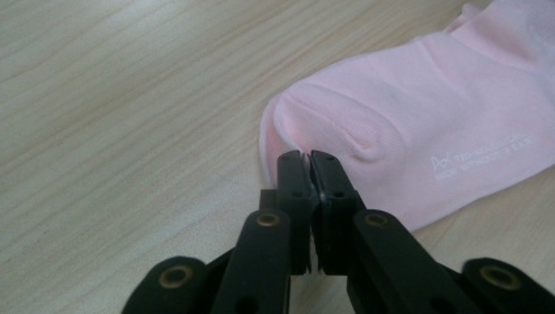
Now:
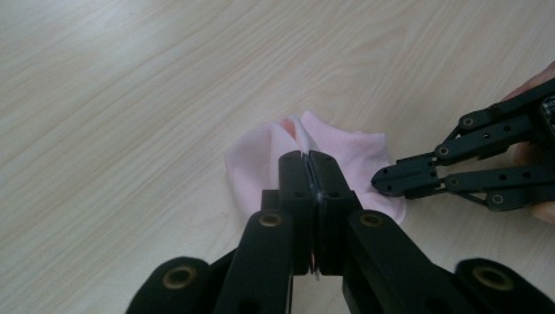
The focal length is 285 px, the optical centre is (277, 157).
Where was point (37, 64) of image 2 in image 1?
out of view
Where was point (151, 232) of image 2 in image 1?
[295, 123]
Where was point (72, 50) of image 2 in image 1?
out of view
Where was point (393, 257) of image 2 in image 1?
on the gripper
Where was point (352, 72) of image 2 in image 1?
out of view
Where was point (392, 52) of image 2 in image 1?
out of view
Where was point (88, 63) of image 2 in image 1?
out of view
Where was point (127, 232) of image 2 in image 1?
[263, 119]
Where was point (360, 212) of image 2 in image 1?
on the gripper
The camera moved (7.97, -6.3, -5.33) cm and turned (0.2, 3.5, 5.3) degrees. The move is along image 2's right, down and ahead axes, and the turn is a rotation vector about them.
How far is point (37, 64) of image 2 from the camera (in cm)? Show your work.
In image 1: out of view, so can't triangulate
Depth ~ 21.3 cm
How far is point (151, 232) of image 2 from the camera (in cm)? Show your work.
In image 1: (295, 123)
Lens distortion: small
Corrected for the turn = (295, 123) rotated by (-0.2, -3.5, -5.3) degrees = (274, 123)
Shift in x = 274 - 151 = 123 px
Pixels from centre = 274 - 277 = -3 px
Depth = (focal length * move right - pixels from centre * move ahead) / shift = (285 * 7.97 - (-3) * (-5.33)) / 123 = (2271.45 - 15.99) / 123 = 2255.46 / 123 = 18.3 cm
